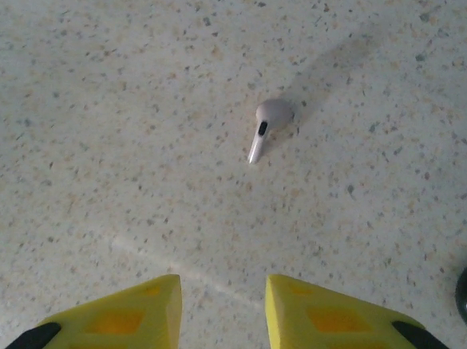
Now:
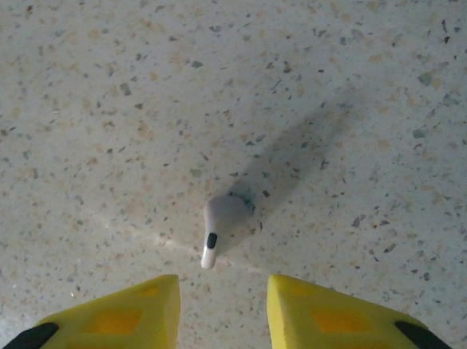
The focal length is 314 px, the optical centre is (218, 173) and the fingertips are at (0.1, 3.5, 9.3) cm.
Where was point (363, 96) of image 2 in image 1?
[380, 29]
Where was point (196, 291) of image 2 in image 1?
[240, 189]
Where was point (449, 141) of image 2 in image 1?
[443, 63]
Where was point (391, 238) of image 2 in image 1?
[399, 142]
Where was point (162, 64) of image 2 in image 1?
[236, 4]
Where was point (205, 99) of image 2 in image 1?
[265, 30]
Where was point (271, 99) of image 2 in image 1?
[313, 30]
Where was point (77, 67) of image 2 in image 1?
[173, 4]
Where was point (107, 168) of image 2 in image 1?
[183, 82]
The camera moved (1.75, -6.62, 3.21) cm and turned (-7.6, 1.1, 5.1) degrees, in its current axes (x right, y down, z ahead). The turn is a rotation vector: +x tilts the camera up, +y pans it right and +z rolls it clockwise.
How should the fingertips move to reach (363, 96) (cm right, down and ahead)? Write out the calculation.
Same point in image 1: (380, 29)
Lens distortion: small
Without the rotation = (380, 29) rotated by (7.6, -1.1, -5.1) degrees = (368, -38)
Parallax in y = -38 - 96 = -134 px
Pixels from centre = -38 - 173 = -211 px
Depth = (focal length * move down - pixels from centre * move ahead) / parallax = (314 * (-6.62) - (-211) * 3.21) / (-134) = (-2078.68 - (-677.31)) / (-134) = -1401.37 / (-134) = 10.5 cm
Right of the camera = (x - centre x) * depth / focal length = (363 - 218) * 10.5 / 314 = 4.8 cm
Down from the camera = (y - centre y) * depth / focal length = (96 - 173) * 10.5 / 314 = -2.6 cm
From the fingertips = (right, down, depth) - fingertips = (4.8, -2.6, 10.5) - (0.1, 3.5, 9.3) = (4.7, -6.1, 1.2) cm
Would closing now pinch that exact spot? no
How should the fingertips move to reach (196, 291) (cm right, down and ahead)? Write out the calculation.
Same point in image 1: (240, 189)
Lens distortion: small
Without the rotation = (240, 189) rotated by (7.6, -1.1, -5.1) degrees = (233, 146)
Parallax in y = 146 - 291 = -145 px
Pixels from centre = 146 - 173 = -27 px
Depth = (focal length * move down - pixels from centre * move ahead) / parallax = (314 * (-6.62) - (-27) * 3.21) / (-145) = (-2078.68 - (-86.67)) / (-145) = -1992.01 / (-145) = 13.7 cm
Right of the camera = (x - centre x) * depth / focal length = (196 - 218) * 13.7 / 314 = -1.0 cm
Down from the camera = (y - centre y) * depth / focal length = (291 - 173) * 13.7 / 314 = 5.1 cm
From the fingertips = (right, down, depth) - fingertips = (-1.0, 5.1, 13.7) - (0.1, 3.5, 9.3) = (-1.1, 1.6, 4.4) cm
Would closing now pinch that exact spot? no
